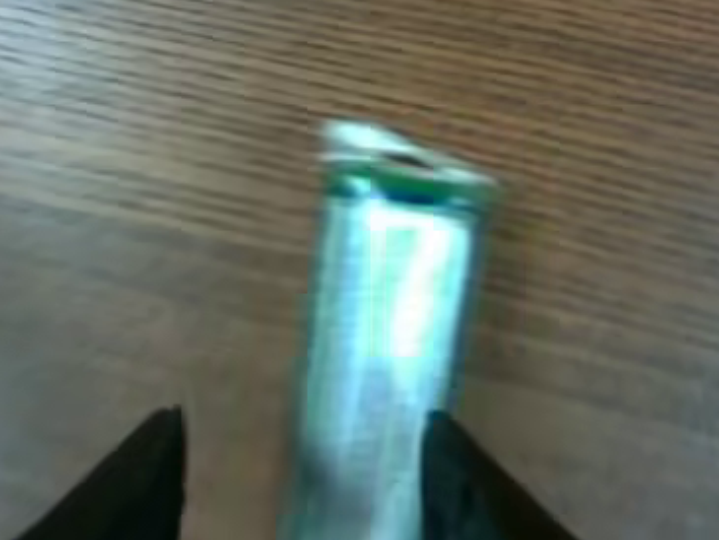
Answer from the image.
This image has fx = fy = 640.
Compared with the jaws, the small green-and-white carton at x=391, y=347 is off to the right.
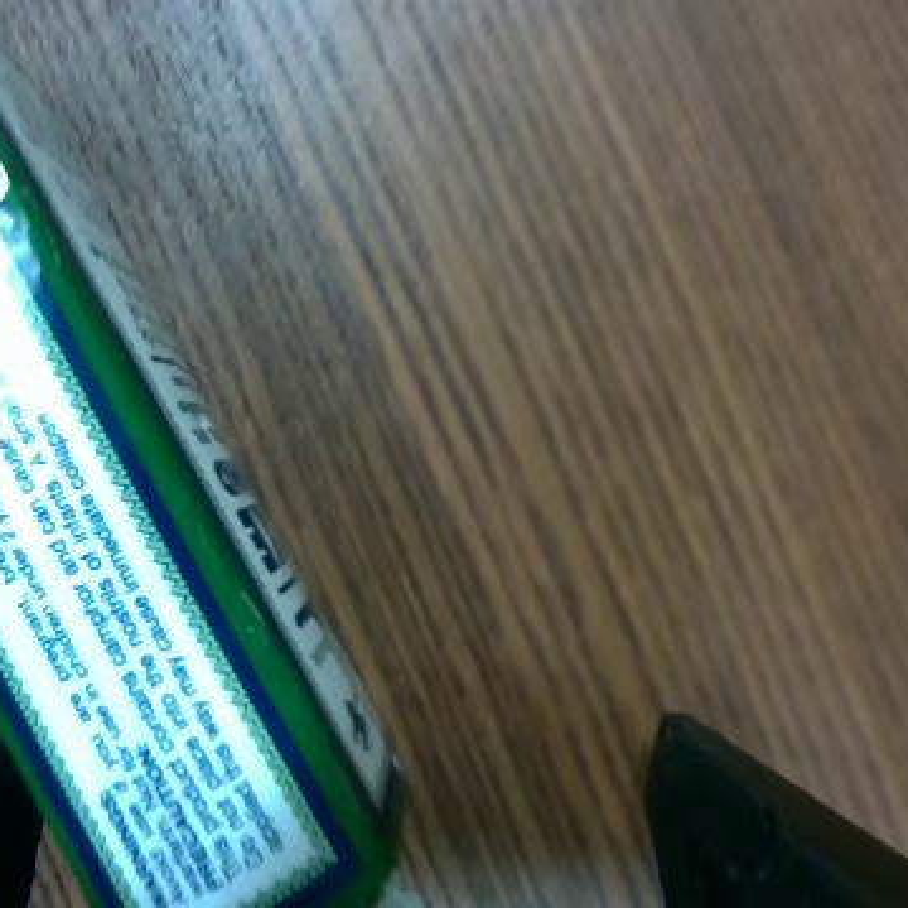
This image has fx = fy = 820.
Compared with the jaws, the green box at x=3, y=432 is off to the left.
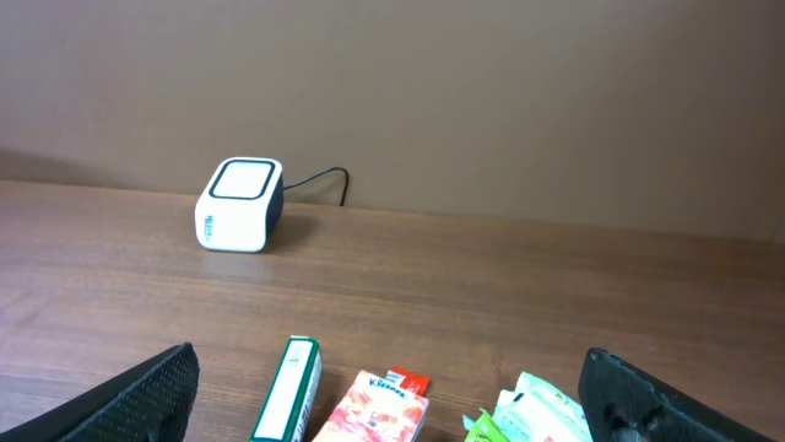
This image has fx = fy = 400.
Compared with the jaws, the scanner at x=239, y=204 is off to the left.
